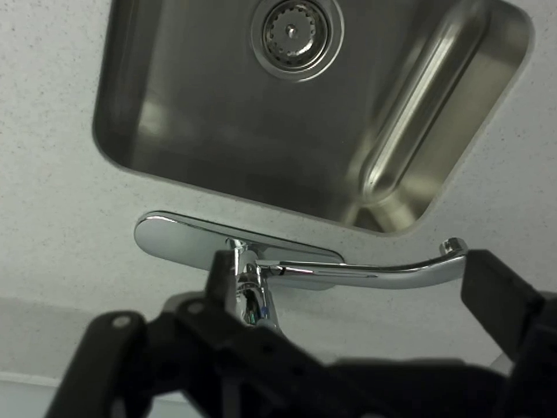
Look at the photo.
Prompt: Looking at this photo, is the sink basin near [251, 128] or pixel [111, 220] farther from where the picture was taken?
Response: sink basin near [251, 128]

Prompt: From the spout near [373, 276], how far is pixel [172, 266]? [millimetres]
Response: 245

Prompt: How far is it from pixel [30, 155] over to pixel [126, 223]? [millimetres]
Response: 117

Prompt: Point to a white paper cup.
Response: Not found

